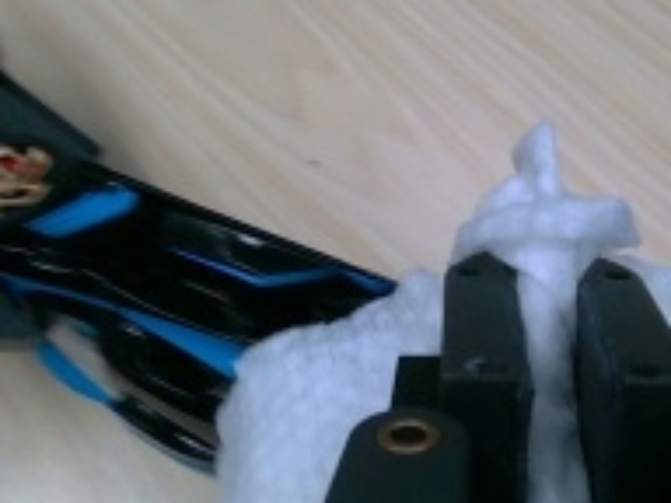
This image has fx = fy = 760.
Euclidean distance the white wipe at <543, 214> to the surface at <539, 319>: 0.016 m
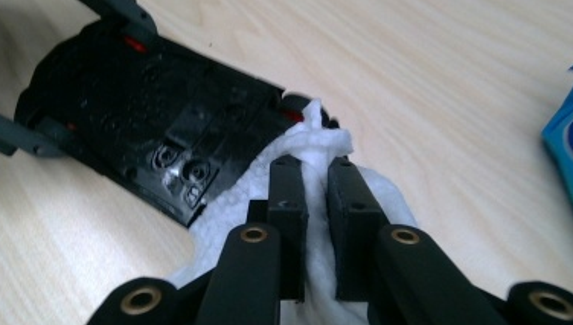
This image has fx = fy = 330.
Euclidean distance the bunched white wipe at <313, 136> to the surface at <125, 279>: 0.099 m
